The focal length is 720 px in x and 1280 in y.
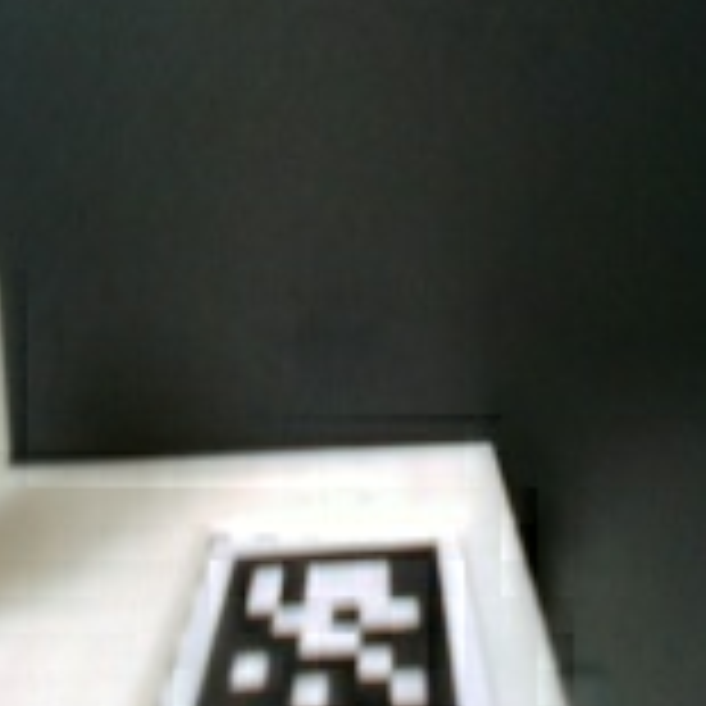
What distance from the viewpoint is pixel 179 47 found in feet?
0.276

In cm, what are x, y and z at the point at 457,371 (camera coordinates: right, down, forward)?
(1.3, 0.1, 8.8)

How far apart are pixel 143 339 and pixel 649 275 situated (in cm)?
6.2

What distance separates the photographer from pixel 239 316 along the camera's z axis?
0.089 meters

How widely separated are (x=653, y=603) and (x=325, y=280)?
0.049 metres

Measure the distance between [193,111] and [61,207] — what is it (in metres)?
0.017

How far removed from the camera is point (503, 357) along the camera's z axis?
8.8 cm

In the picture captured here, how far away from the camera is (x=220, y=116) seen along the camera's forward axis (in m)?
0.085

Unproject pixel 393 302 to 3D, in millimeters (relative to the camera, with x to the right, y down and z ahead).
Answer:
(5, -3, 88)

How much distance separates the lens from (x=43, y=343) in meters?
0.090

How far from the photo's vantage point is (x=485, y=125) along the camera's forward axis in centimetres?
8.4

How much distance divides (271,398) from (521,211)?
0.033 meters

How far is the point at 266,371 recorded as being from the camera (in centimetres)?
8.9

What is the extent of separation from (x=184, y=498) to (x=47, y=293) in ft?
0.078

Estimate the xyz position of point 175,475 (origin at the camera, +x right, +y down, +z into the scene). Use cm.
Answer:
(-2.1, 0.8, 8.7)

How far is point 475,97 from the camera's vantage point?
0.084 m

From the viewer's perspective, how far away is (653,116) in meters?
0.083

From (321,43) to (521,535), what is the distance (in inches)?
1.67
